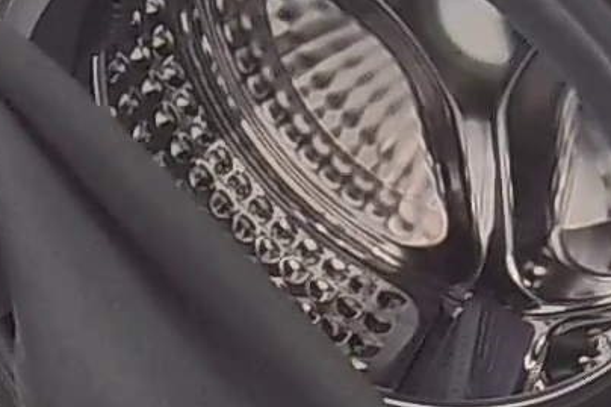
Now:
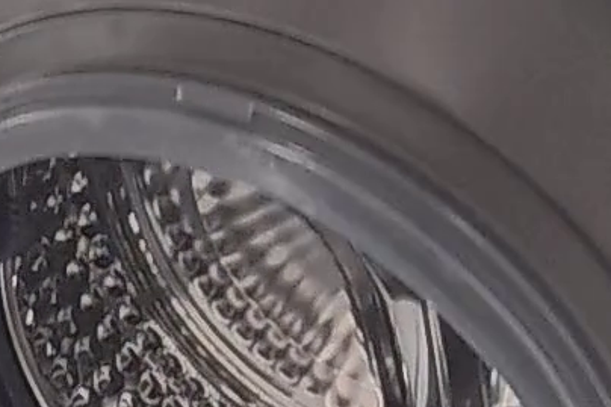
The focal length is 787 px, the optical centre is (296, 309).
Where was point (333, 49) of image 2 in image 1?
out of view
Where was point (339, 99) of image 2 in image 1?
out of view
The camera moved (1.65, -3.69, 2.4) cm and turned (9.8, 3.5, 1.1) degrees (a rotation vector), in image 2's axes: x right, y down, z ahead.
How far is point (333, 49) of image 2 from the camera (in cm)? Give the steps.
Match in image 1: out of view, so can't triangulate
Depth ≈ 18.0 cm
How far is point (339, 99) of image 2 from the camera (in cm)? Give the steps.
Match in image 1: out of view, so can't triangulate
Depth ≈ 18.6 cm
